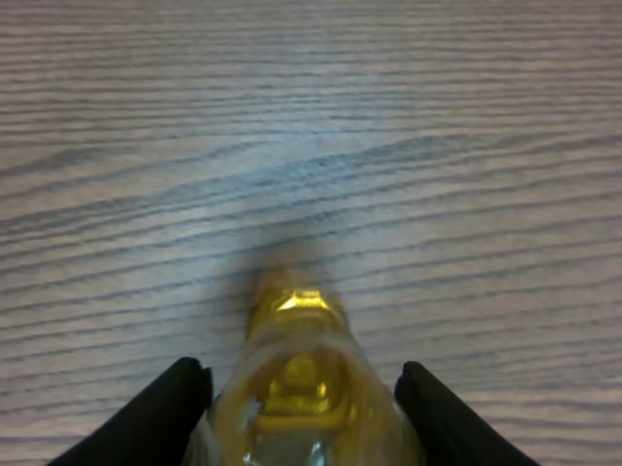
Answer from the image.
[request] Depth estimate for point column 541, row 394, please. In inches, please.
[reply] 7.9 inches.
[request] The bench at column 426, row 130 closer than 20 inches to the lens? Reply YES or NO.
[reply] YES.
[request] the depth at point column 11, row 109 in inches?
[reply] 7.2 inches.
[request] How far is point column 429, row 157 from me, looking through this camera in inches?
[reply] 7.8 inches.
[request] Tell me the distance from the viewpoint to point column 47, row 374. In inches, please.
[reply] 7.2 inches.
